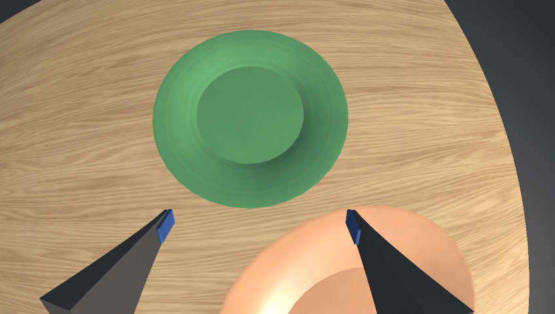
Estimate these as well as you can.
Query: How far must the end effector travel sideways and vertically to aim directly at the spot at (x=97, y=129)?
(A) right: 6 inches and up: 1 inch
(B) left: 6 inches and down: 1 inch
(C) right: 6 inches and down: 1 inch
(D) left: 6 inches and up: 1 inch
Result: D
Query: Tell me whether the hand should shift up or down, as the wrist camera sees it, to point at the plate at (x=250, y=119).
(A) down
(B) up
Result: B
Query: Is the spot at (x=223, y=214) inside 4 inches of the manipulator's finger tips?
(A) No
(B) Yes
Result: B
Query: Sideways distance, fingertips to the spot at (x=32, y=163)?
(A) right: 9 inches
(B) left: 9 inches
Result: B
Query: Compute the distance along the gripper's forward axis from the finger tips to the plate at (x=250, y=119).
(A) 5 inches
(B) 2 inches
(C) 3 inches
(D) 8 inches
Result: C
